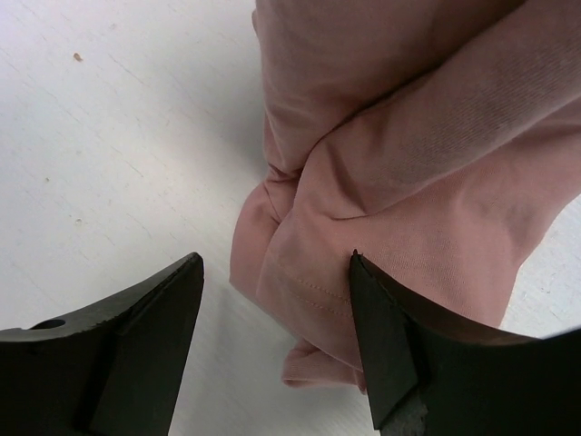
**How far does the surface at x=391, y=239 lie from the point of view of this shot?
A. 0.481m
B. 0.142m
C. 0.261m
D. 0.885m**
B. 0.142m

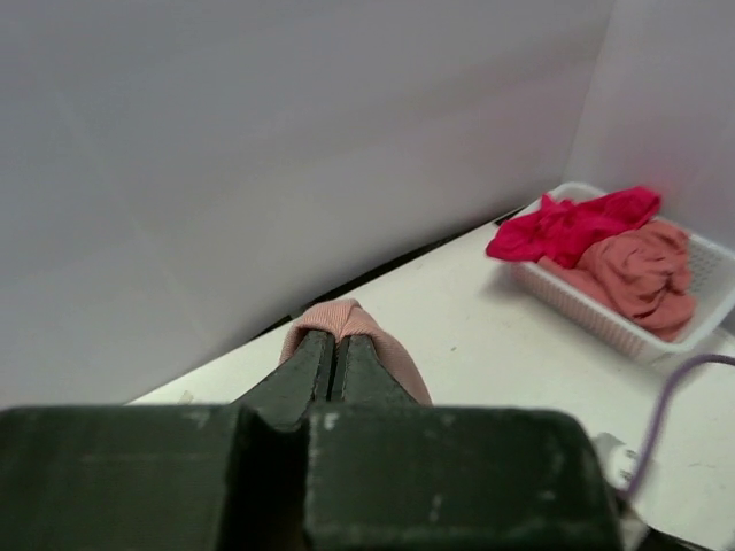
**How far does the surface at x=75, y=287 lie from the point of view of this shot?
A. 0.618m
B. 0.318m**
A. 0.618m

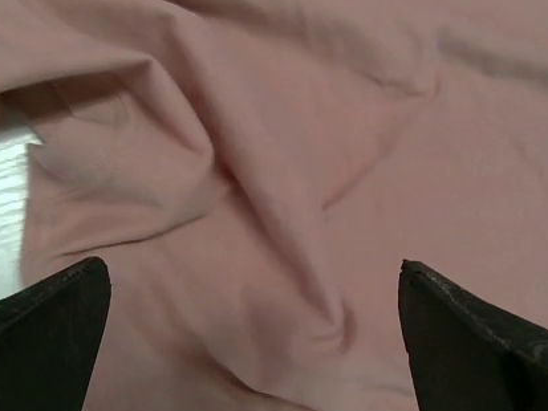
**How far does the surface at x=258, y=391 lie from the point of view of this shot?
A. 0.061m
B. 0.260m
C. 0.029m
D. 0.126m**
B. 0.260m

